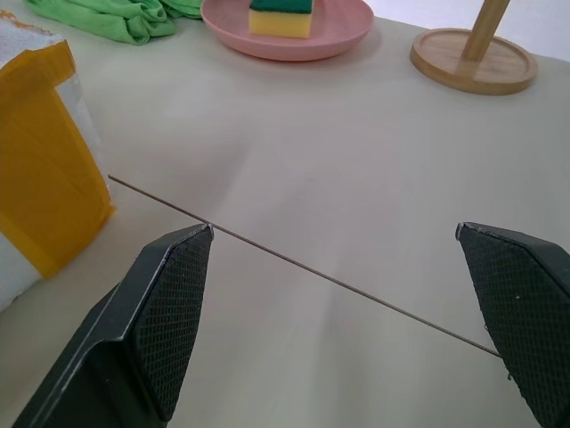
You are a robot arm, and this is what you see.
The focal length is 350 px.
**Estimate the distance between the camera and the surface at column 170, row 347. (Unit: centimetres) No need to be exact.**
7

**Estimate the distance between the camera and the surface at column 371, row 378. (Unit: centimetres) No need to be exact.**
16

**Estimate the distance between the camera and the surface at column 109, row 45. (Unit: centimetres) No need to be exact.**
38

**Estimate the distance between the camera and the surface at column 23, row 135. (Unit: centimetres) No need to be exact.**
14

